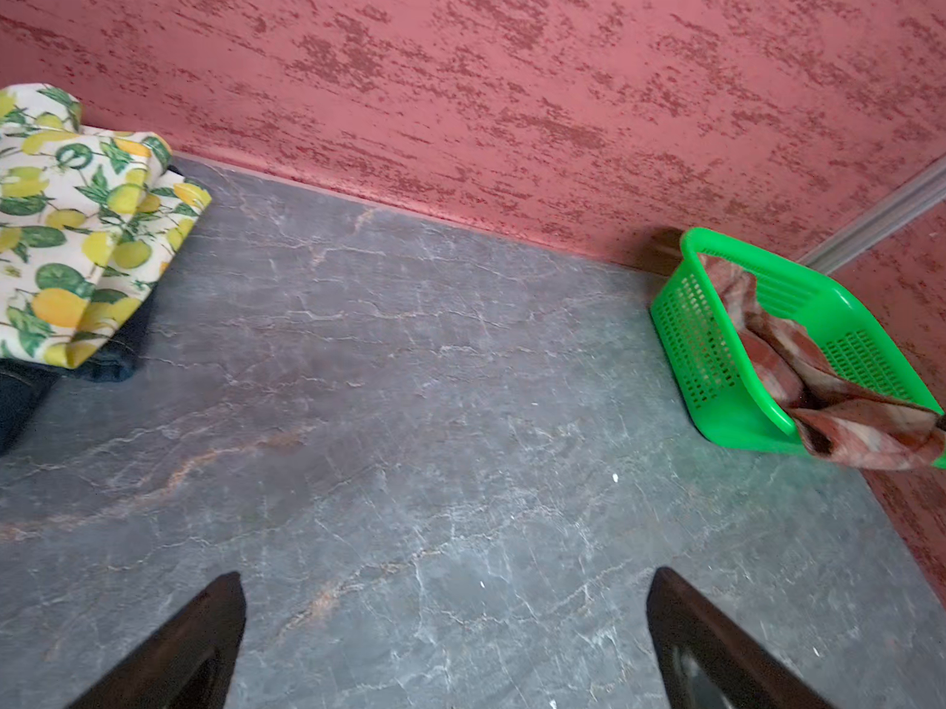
### Which edge of the photo, left or right, is the cloth at (31,215) farther from?
Right.

### Suppose someone pokes the cloth at (31,215) so it slides left in the picture; does it go toward the centre or away from the centre of the frame?
Away from the centre.

